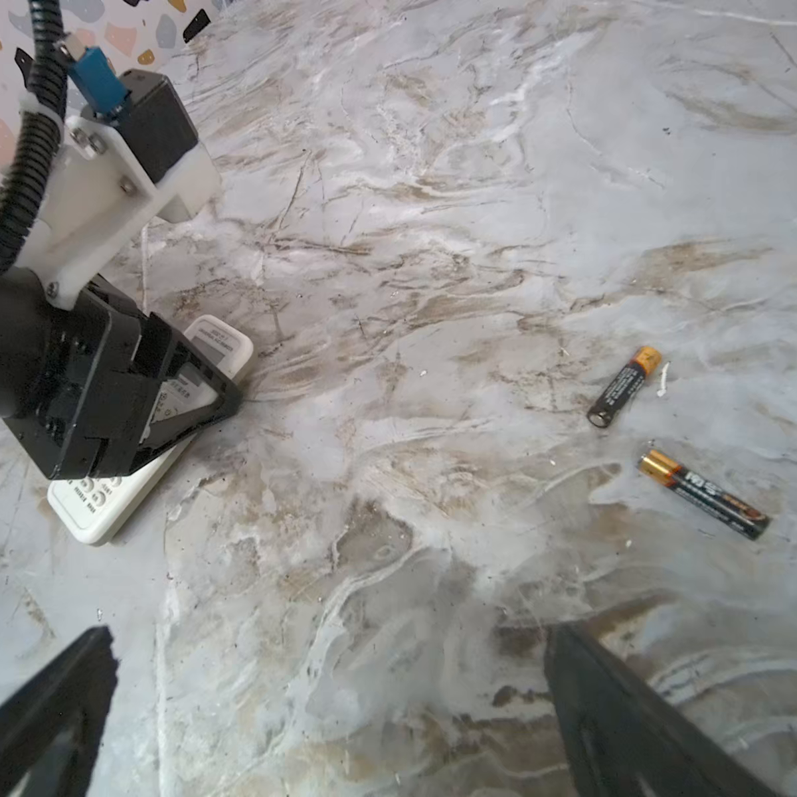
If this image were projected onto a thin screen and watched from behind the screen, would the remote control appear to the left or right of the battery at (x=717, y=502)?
right
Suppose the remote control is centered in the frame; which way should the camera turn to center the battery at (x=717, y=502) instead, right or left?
right
